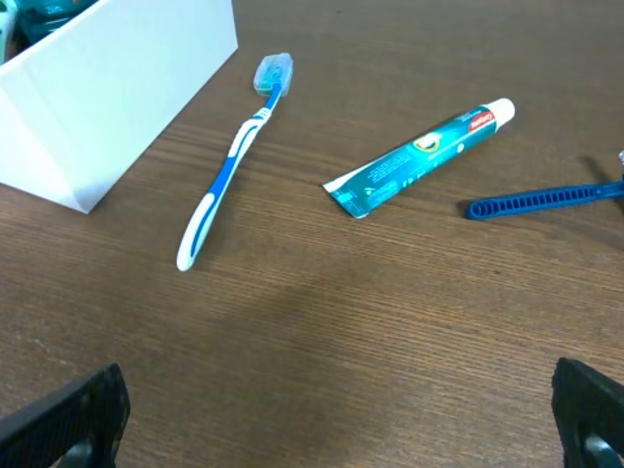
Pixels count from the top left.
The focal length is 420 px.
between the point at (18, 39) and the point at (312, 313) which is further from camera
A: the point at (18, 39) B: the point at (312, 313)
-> A
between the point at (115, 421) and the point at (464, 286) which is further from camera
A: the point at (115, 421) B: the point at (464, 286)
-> B
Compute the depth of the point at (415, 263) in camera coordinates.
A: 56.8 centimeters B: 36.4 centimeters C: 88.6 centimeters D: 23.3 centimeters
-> D
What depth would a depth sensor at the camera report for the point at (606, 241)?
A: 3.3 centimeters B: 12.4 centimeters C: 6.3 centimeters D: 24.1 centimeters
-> D
